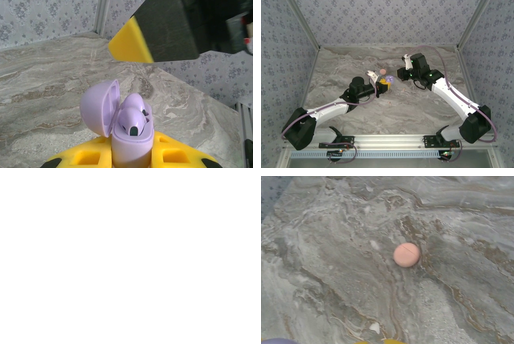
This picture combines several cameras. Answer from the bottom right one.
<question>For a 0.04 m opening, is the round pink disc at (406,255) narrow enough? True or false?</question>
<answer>false</answer>
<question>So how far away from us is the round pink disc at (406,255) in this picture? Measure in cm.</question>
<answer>approx. 34.2 cm</answer>
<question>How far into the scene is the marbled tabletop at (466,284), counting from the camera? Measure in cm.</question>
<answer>approx. 30.6 cm</answer>
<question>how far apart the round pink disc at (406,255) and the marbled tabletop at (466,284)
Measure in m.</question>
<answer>approx. 0.115 m</answer>
